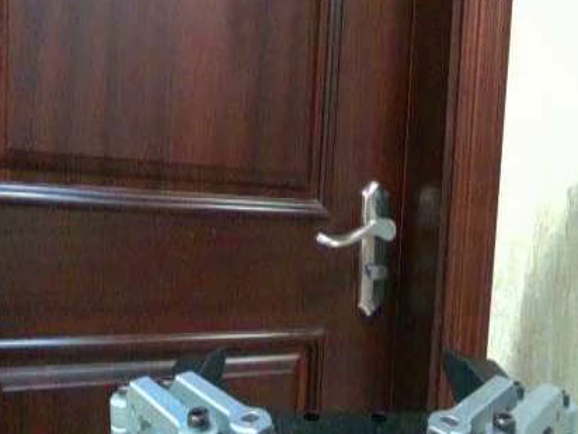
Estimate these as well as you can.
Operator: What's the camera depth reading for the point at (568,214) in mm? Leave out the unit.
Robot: 668
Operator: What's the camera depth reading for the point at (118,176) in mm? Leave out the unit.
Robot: 587
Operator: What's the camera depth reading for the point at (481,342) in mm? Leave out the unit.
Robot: 607
